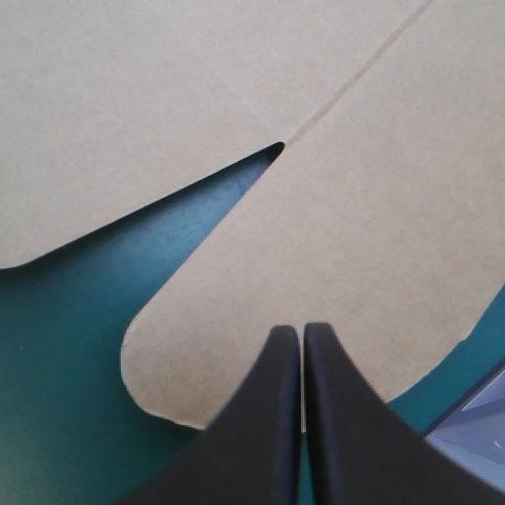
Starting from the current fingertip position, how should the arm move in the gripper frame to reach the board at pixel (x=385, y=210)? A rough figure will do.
3 centimetres right, 0 centimetres up and 9 centimetres forward, relative to the hand.

